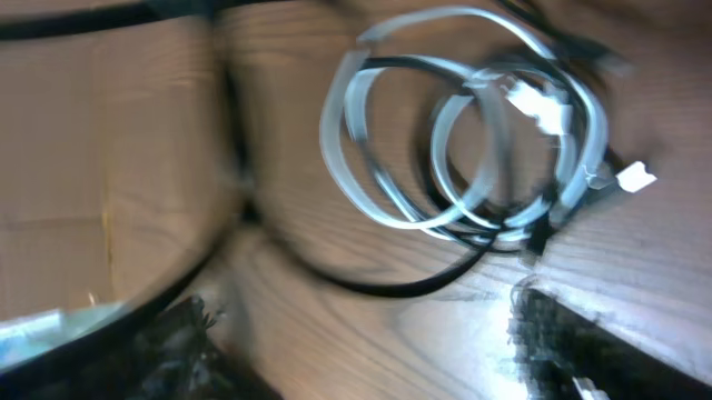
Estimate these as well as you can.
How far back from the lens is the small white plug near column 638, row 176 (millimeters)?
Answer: 182
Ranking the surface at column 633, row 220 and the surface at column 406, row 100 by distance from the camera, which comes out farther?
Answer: surface at column 406, row 100
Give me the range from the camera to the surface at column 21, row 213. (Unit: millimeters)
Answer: 725
